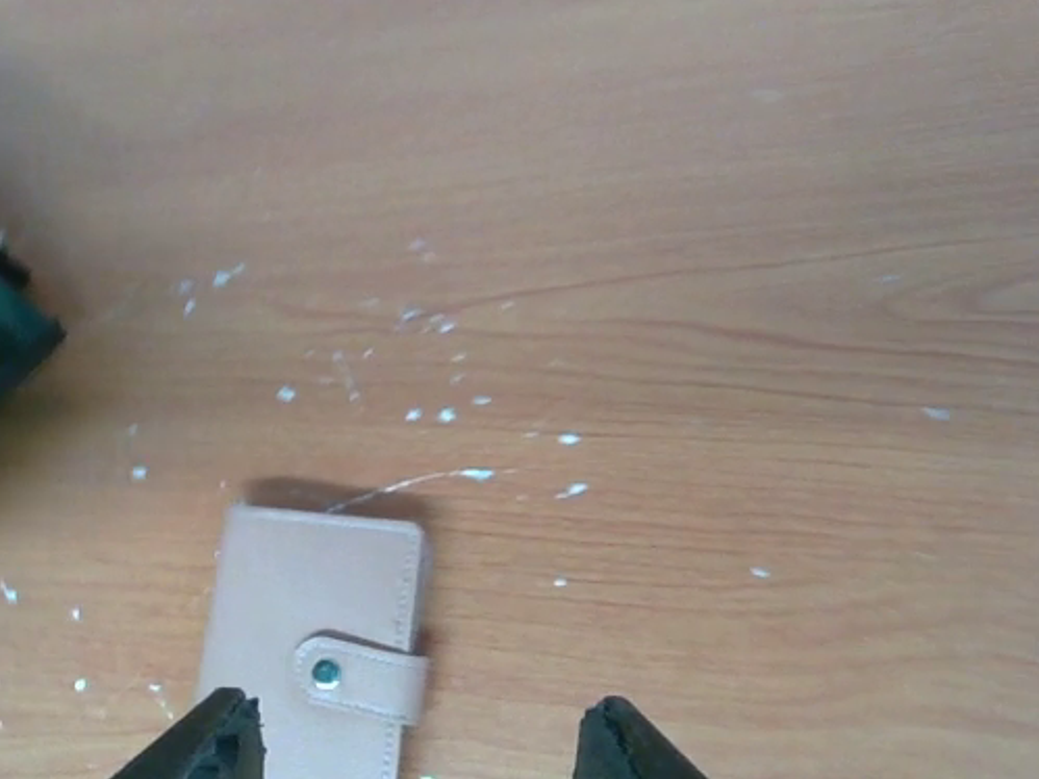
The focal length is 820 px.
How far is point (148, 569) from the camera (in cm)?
31.6
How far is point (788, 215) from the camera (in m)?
0.285
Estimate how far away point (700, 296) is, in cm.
28.7
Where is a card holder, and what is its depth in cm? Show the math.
Location: (317, 598)
Endpoints: (203, 660), (422, 687)
Size in pixels = sqrt((422 - 203)^2 + (687 - 660)^2) = 221 px
Physical size: about 7.8 cm
Depth = focal length * physical size / size in pixels = 820 * 7.8 / 221 = 28.9 cm
